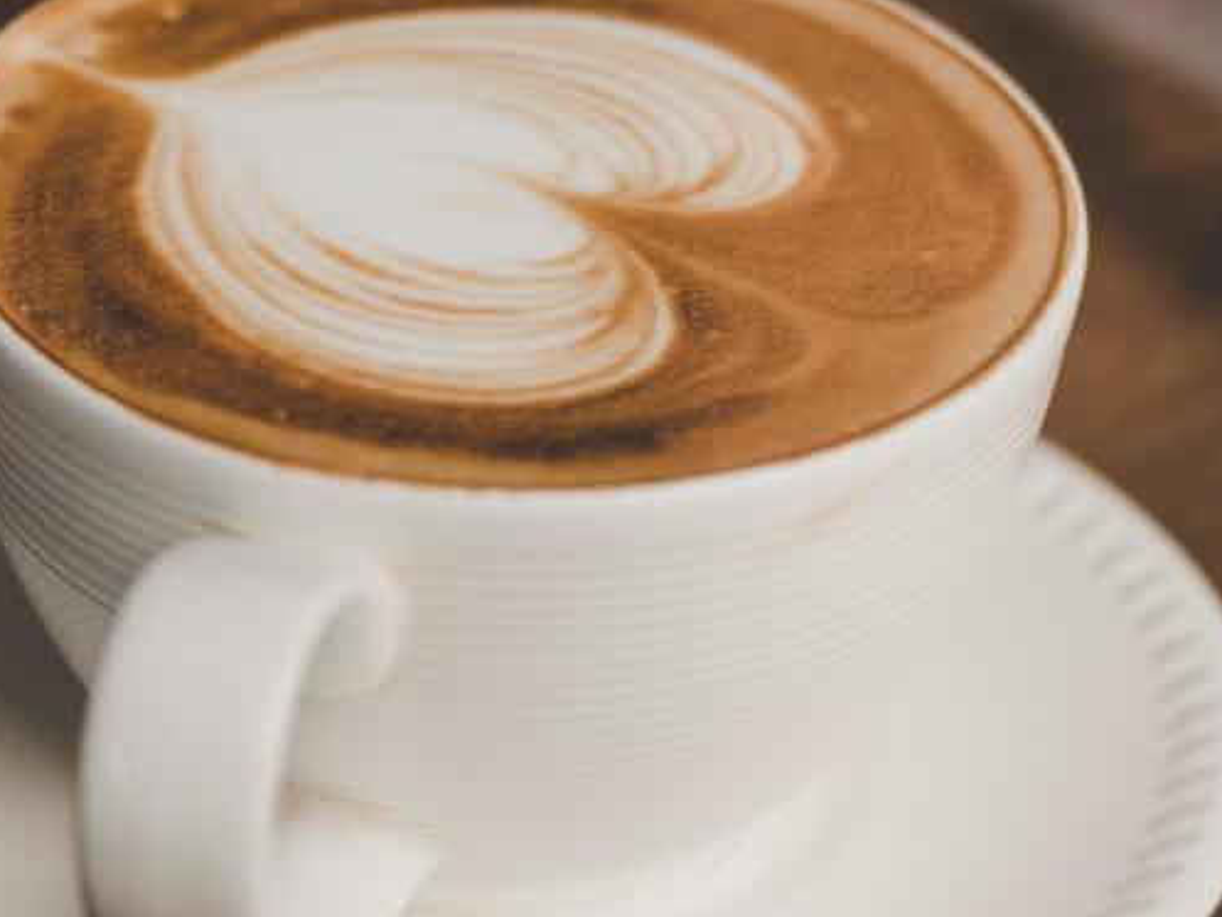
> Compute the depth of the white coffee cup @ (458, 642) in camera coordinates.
Maybe 39.2 centimetres.
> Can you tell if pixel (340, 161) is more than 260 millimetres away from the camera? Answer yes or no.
Yes.
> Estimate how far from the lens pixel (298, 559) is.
Roughly 38.5 centimetres.
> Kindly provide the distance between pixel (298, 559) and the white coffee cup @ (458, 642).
1.9 centimetres
